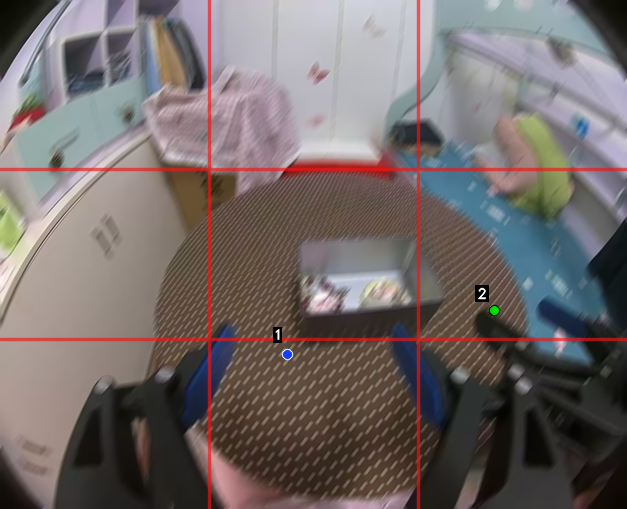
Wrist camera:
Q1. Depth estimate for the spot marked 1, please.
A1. 247 mm

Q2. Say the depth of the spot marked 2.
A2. 276 mm

